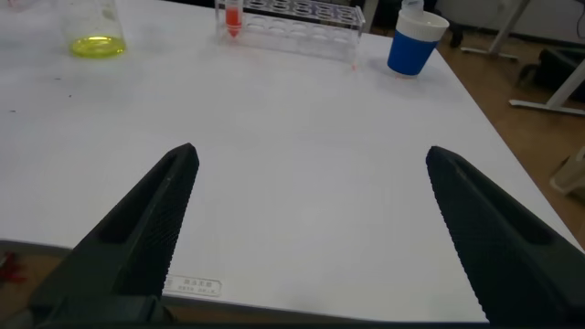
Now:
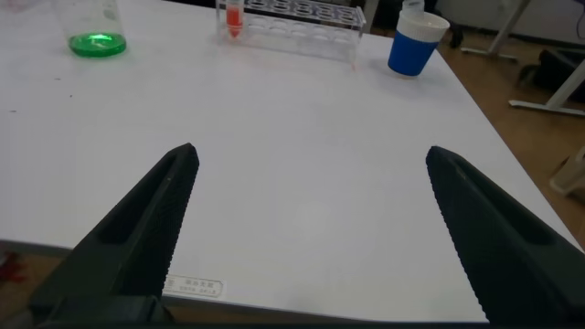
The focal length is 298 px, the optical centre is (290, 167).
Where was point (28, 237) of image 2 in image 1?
[27, 236]
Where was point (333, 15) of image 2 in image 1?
[332, 15]
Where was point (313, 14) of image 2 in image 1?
[313, 13]
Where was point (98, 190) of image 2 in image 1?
[97, 190]
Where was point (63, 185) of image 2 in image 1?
[62, 184]
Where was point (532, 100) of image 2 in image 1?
[533, 100]
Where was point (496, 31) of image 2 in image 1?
[497, 31]
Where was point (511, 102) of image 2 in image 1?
[511, 102]
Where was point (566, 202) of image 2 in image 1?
[566, 201]
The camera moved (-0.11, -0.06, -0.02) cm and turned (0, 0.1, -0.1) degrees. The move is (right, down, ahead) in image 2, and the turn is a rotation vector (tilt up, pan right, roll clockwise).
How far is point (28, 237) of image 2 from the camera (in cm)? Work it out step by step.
Same point in image 1: (27, 236)
Lens distortion: small
With the camera's turn undone = (27, 236) rotated by (0, -0.1, 0.1) degrees = (26, 236)
Disparity in x = 26 - 28 = -2 px, too small to triangulate
Estimated depth ≈ 22.2 cm
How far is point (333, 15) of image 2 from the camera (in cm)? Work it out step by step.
Same point in image 1: (332, 15)
Lens distortion: small
With the camera's turn undone = (332, 15) rotated by (0, -0.1, 0.1) degrees = (332, 15)
Disparity in x = 332 - 333 = -1 px, too small to triangulate
Estimated depth ≈ 48.6 cm
